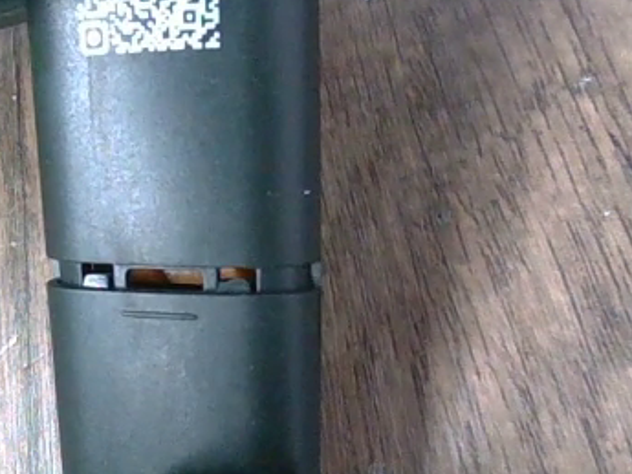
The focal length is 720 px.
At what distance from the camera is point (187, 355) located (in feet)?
0.285

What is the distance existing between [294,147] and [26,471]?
90 millimetres

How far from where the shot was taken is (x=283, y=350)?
0.286 feet

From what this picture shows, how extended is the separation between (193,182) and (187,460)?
3.5 centimetres

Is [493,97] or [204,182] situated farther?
[493,97]

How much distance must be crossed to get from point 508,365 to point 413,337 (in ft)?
0.049

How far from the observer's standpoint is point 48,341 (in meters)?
0.140

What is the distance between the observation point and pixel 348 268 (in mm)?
122

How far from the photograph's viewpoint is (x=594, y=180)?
113 mm

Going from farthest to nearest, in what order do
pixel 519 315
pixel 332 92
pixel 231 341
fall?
1. pixel 332 92
2. pixel 519 315
3. pixel 231 341

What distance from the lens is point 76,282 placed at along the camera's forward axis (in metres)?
0.093

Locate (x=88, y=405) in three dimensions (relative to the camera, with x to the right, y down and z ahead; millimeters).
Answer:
(-30, 22, 92)

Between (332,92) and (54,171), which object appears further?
(332,92)

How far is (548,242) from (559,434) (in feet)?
0.095

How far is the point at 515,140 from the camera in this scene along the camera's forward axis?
11.9cm

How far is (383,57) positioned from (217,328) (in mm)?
67

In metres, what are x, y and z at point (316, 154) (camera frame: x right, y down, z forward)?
(0.000, -0.010, 0.093)

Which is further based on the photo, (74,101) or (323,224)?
(323,224)

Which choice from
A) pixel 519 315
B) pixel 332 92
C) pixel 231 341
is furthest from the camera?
pixel 332 92

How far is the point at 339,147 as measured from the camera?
129 millimetres

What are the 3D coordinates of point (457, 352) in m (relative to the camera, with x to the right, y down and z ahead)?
(0.022, 0.018, 0.113)

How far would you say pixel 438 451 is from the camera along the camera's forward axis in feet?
0.359

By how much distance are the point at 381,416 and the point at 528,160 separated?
4.7cm
